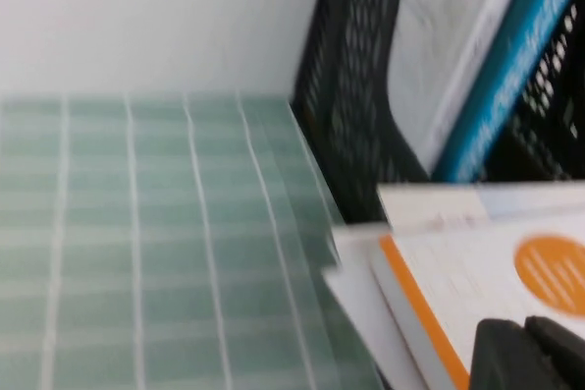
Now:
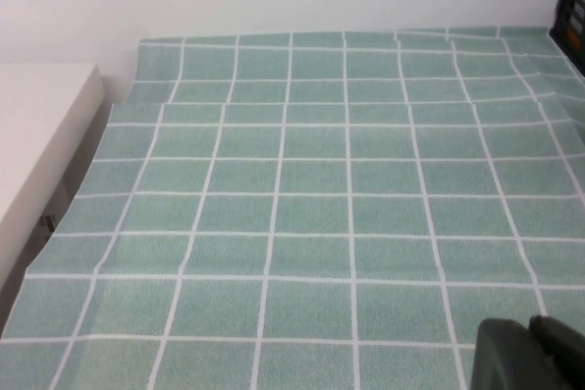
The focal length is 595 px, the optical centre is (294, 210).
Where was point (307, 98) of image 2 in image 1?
[12, 196]
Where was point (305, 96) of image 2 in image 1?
[10, 193]
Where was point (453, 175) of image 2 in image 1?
[174, 306]
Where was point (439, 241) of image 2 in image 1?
out of view
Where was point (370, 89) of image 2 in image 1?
[92, 182]
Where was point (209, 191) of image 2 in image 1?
out of view
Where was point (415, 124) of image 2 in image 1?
[140, 232]
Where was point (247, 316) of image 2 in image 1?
out of view
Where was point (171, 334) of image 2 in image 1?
out of view
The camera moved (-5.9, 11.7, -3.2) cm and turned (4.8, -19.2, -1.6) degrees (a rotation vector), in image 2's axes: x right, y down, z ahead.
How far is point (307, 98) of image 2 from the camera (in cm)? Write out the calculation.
Same point in image 1: (12, 196)
Lens distortion: small
Without the rotation = (12, 196) rotated by (-4.8, 19.2, 1.6) degrees = (229, 241)
Parallax in y = 241 - 98 = 143 px
Pixels from centre = 241 - 210 = 31 px
Depth = (focal length · move down - pixels from centre · move ahead) / parallax = (595 · 11.7 - 31 · (-3.2)) / 143 = (6961.5 - (-99.2)) / 143 = 7060.7 / 143 = 49.4 cm
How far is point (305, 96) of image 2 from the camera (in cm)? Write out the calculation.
Same point in image 1: (10, 193)
Lens distortion: small
Without the rotation = (10, 193) rotated by (-4.8, 19.2, 1.6) degrees = (228, 238)
Parallax in y = 238 - 96 = 142 px
Pixels from centre = 238 - 210 = 28 px
Depth = (focal length · move down - pixels from centre · move ahead) / parallax = (595 · 11.7 - 28 · (-3.2)) / 142 = (6961.5 - (-89.6)) / 142 = 7051.1 / 142 = 49.7 cm
